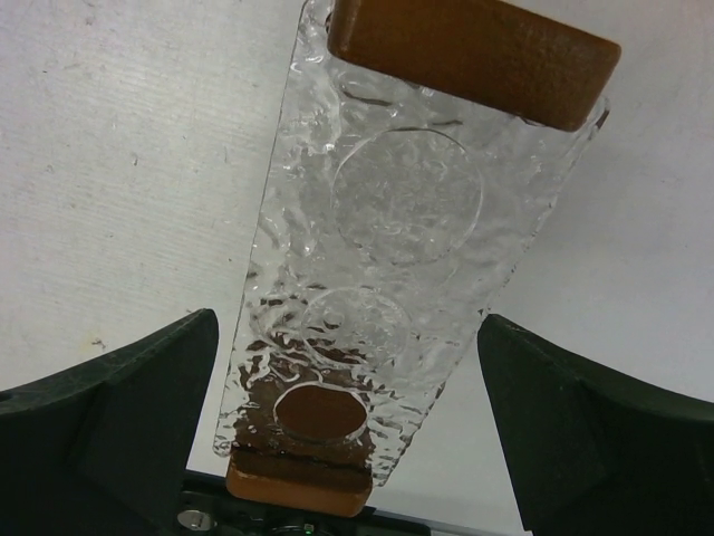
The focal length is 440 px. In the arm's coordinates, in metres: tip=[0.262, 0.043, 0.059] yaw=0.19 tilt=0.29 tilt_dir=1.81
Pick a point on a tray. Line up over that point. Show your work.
Tray: pixel (385, 223)
Spot straight below the gripper: (346, 321)
Offset right in the image ≈ 0.011 m
Offset up in the image ≈ 0.042 m
Image right, in the arm's axes = (cos(yaw), sin(yaw)) = (cos(0.19), sin(0.19)) = (0.982, 0.189)
Image up, in the arm's axes = (-sin(yaw), cos(yaw)) = (-0.189, 0.982)
Move = offset right * image right + offset up * image up = 0.011 * (0.982, 0.189) + 0.042 * (-0.189, 0.982) = (0.003, 0.043) m
Goal = tip + move = (0.262, 0.043) + (0.003, 0.043) = (0.265, 0.086) m
Length of the move = sqrt(0.003^2 + 0.043^2) = 0.043 m
Lined up to begin with (within 0.02 m)? 0.043 >= 0.02, so no
